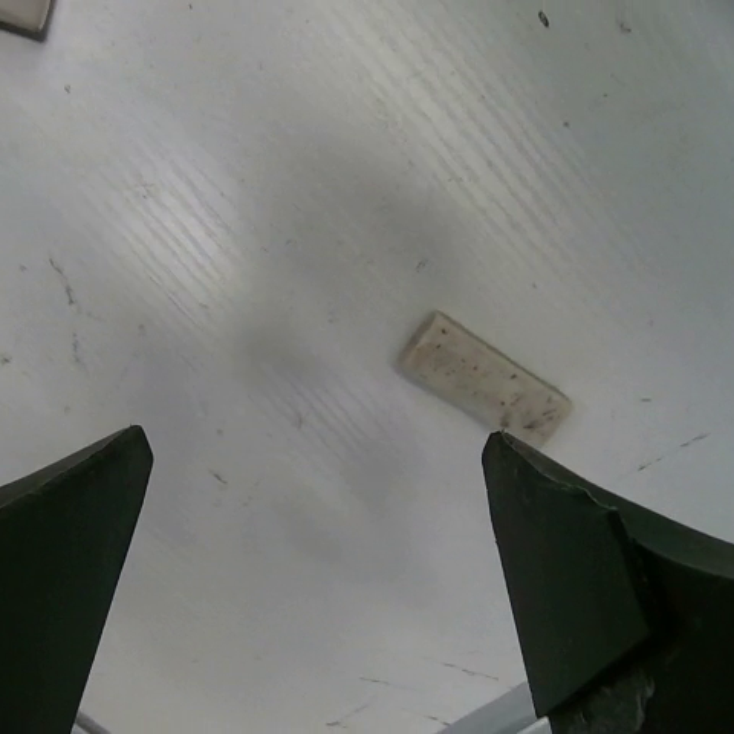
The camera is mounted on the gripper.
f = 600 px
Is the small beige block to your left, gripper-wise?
No

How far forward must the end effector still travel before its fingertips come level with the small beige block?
To be level with the small beige block, the gripper must still advance 3.8 cm.

